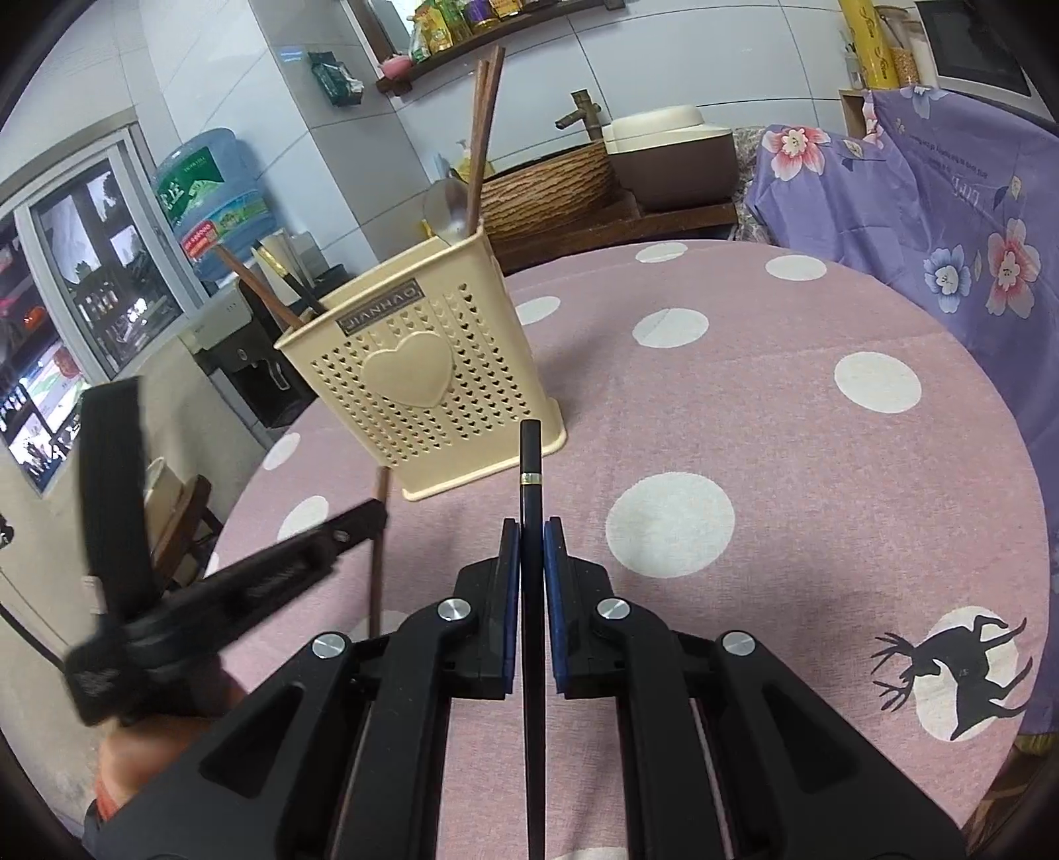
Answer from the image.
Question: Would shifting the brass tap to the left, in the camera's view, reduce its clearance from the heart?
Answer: Yes.

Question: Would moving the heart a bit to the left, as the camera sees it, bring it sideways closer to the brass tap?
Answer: No.

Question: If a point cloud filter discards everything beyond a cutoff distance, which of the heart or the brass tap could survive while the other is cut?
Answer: The heart.

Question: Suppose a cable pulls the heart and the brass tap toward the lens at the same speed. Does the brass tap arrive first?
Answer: No.

